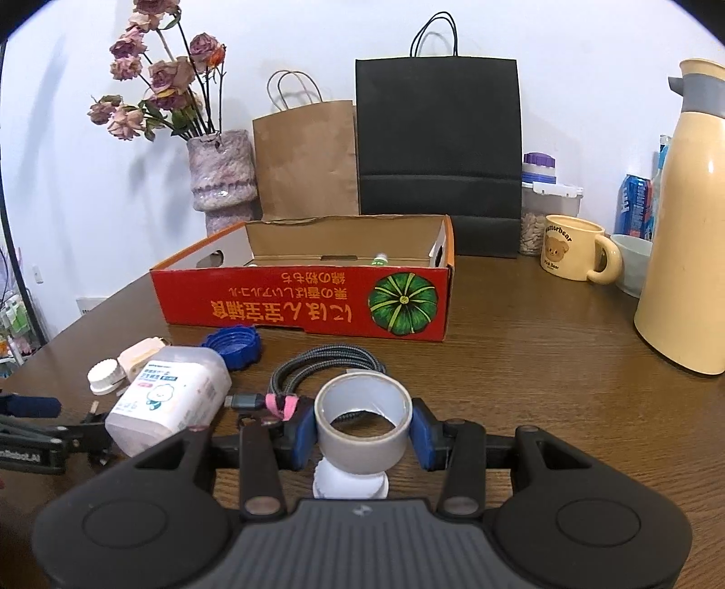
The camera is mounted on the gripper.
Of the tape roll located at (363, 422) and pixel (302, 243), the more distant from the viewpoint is pixel (302, 243).
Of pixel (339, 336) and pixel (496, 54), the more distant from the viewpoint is pixel (496, 54).
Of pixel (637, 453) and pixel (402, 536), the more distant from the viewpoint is pixel (637, 453).
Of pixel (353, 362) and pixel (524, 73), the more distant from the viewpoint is pixel (524, 73).
